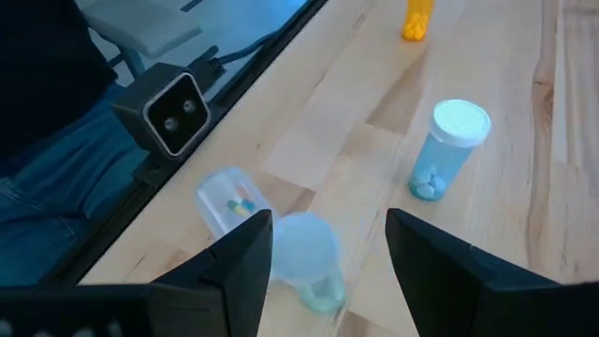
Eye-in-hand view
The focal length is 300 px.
Is the sign of range_to(the small orange medicine bottle at 415,21) minus range_to(the white-capped blue bottle at 460,124) positive or negative?
=> positive
Using clock directions with 12 straight ahead, is the small orange medicine bottle at 415,21 nearer 9 o'clock or 3 o'clock for someone in front of the camera facing it?
=> 9 o'clock
Suppose a depth sensor read the small orange medicine bottle at 415,21 as exactly as far away as the white-capped blue bottle at 460,124, and the reading for the white-capped blue bottle at 460,124 was accurate. Was the reading for the small orange medicine bottle at 415,21 too high or too low?
=> too low
Using screen coordinates where y increases downward, is the dy needed to move a cursor from the small orange medicine bottle at 415,21 to the white-capped blue bottle at 460,124 positive or negative?
=> positive
